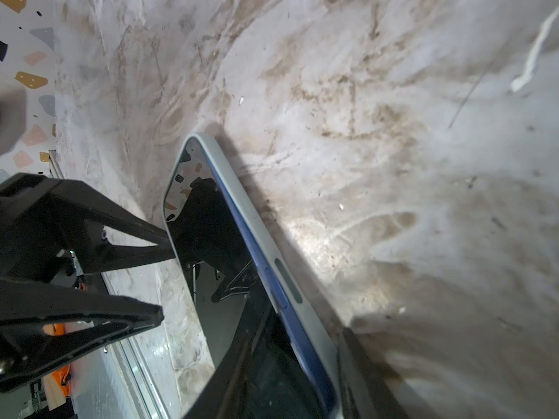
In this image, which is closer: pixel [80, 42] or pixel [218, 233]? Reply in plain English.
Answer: Pixel [218, 233] is closer to the camera.
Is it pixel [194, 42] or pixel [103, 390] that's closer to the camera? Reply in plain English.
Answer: Pixel [194, 42], it seems.
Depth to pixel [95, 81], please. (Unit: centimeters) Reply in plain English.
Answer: 29.1 centimeters.
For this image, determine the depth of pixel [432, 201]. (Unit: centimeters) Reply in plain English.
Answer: Approximately 7.1 centimeters.
